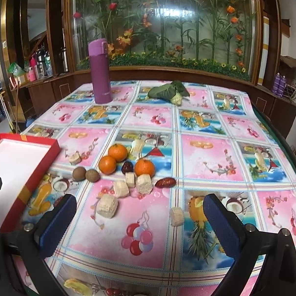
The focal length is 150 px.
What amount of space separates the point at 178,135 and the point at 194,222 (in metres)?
0.21

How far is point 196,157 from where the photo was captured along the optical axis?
289 mm

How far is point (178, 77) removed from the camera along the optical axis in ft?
3.93

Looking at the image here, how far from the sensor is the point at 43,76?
130.7 cm

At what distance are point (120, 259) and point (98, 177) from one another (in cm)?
13.4

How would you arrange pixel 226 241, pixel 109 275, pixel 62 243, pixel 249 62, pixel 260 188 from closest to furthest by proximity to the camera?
pixel 226 241, pixel 109 275, pixel 62 243, pixel 260 188, pixel 249 62

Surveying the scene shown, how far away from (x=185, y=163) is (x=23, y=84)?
210.8 cm

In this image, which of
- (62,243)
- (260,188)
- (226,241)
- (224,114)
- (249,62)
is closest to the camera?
(226,241)

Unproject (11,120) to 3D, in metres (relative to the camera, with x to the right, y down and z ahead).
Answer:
(-2.136, -0.474, 1.606)

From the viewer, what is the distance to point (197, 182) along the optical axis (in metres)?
0.24

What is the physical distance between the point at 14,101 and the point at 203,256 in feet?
7.99

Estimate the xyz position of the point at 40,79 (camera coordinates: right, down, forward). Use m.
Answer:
(-1.203, -0.791, 1.248)

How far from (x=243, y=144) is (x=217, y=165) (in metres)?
0.13

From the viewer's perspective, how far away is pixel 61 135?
13.53 inches

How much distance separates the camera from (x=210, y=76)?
1137mm

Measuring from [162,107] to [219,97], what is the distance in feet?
0.83

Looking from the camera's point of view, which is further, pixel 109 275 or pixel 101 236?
pixel 101 236

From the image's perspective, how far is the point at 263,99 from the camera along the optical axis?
107.1 cm

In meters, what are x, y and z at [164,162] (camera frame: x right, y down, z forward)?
(0.030, 0.027, 0.276)

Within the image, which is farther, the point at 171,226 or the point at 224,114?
the point at 224,114

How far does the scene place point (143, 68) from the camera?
118.8 cm

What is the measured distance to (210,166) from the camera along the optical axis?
0.27 metres

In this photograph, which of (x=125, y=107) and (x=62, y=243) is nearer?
(x=62, y=243)
